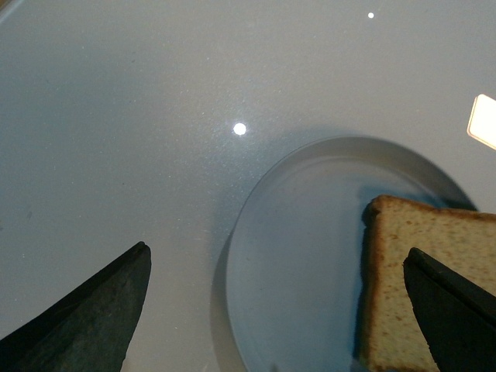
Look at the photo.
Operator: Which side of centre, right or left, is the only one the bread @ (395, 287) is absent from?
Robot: left
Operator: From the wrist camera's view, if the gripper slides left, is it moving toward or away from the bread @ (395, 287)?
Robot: away from
